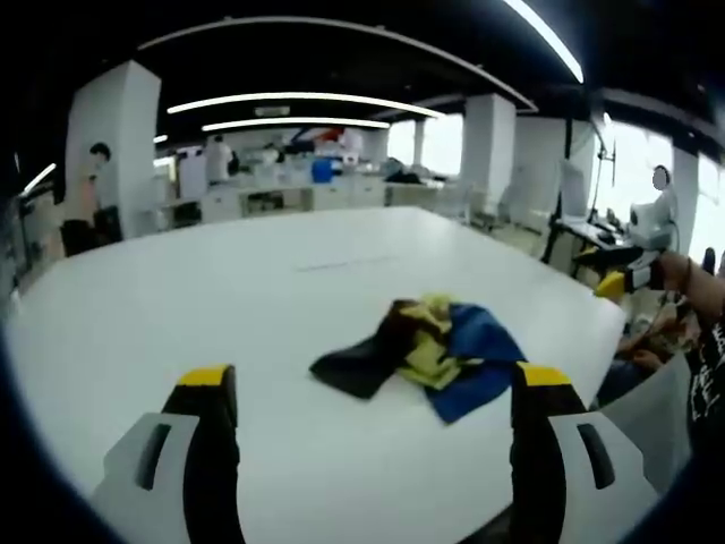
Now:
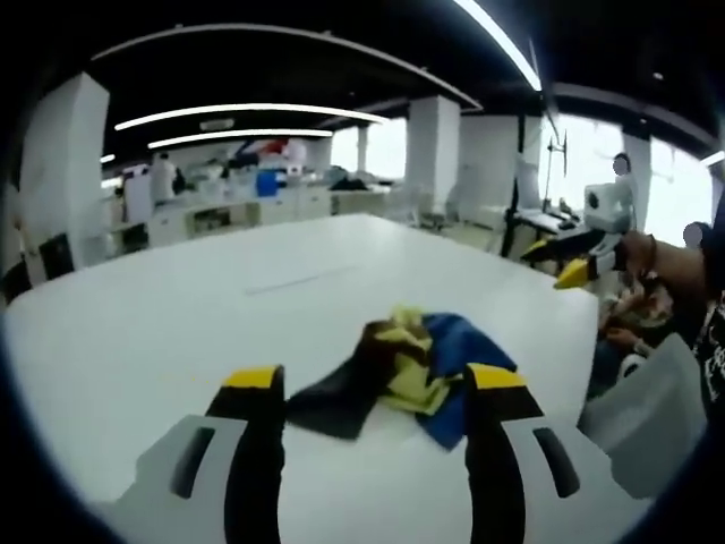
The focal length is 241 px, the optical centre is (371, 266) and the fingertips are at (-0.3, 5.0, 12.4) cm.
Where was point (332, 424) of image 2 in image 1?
[353, 385]
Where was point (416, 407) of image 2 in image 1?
[426, 380]
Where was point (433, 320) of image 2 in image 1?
[459, 308]
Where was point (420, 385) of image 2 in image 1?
[433, 361]
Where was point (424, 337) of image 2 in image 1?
[445, 320]
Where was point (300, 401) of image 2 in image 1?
[329, 362]
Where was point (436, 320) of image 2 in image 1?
[461, 308]
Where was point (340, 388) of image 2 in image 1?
[368, 354]
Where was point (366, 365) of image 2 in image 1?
[390, 337]
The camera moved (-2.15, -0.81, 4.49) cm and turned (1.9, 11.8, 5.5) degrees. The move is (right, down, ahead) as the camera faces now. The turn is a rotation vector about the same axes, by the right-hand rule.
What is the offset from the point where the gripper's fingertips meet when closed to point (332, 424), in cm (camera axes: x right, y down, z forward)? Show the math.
Same point in image 1: (353, 385)
Lens distortion: too large to triangulate
Depth by eye ≈ 21.1 cm
Right of the camera ≈ -4.1 cm
Down from the camera ≈ 16.5 cm
From the fingertips = (right, down, depth) - fingertips = (-4.1, 16.5, 21.1) - (-0.3, 5.0, 12.4) = (-3.8, 11.5, 8.7) cm
Between the fingers? no
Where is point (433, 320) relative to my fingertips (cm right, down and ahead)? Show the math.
Same point in image 1: (459, 308)
Lens distortion: too large to triangulate
Depth by eye ≈ 34.2 cm
Right of the camera ≈ 9.2 cm
Down from the camera ≈ 7.9 cm
From the fingertips = (right, down, depth) - fingertips = (9.2, 7.9, 34.2) - (-0.3, 5.0, 12.4) = (9.5, 2.9, 21.8) cm
Between the fingers? no
